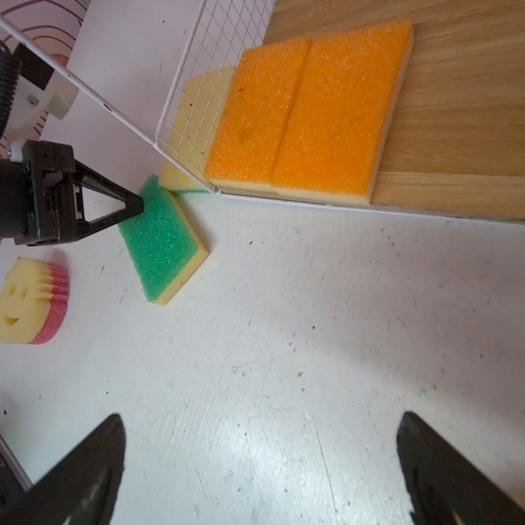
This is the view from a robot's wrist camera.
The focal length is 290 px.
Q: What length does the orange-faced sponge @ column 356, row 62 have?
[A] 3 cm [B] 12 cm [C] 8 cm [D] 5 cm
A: B
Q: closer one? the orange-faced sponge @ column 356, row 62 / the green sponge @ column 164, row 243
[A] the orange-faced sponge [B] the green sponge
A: A
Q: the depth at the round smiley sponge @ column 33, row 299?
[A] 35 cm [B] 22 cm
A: A
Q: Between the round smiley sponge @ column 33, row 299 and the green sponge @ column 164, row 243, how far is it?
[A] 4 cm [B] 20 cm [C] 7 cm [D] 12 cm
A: B
